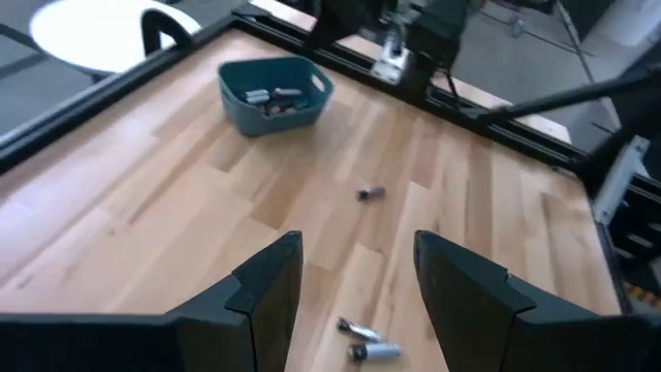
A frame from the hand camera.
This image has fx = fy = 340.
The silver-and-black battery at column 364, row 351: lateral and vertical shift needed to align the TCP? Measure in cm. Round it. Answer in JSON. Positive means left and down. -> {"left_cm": -2, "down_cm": 20}
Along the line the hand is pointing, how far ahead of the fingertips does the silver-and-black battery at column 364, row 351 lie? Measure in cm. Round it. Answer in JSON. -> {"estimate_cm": 15}
